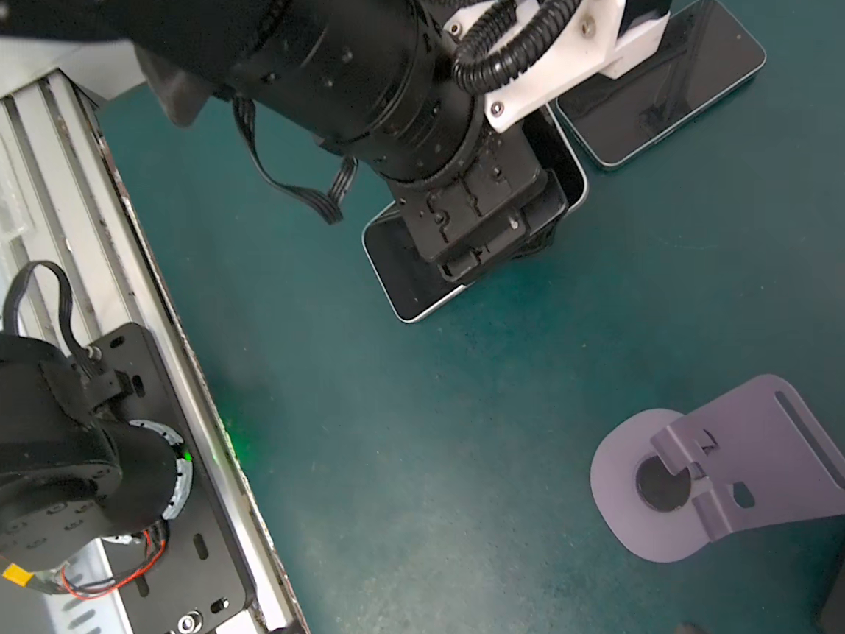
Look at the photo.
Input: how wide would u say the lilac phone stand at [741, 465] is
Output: 6.4 centimeters
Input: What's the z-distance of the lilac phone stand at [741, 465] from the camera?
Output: It's about 23.2 centimeters away.
